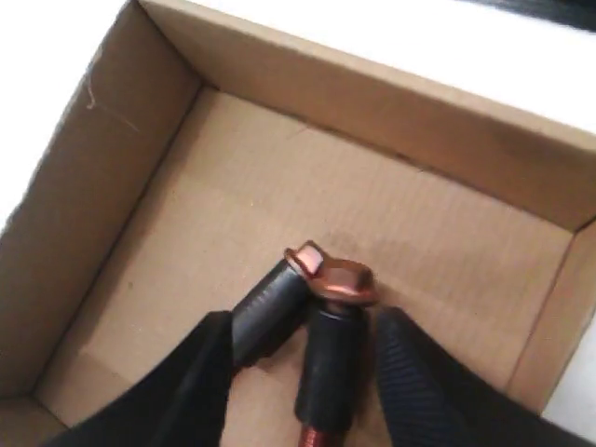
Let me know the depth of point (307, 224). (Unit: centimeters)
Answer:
about 16.2 centimeters
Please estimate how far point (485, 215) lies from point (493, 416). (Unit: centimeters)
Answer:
about 8.6 centimeters
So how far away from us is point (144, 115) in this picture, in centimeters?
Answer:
about 16.8 centimeters
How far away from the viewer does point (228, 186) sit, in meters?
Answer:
about 0.174 meters
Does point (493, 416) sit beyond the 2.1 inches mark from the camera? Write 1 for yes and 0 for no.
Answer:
1
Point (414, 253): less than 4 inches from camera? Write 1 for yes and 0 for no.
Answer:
0
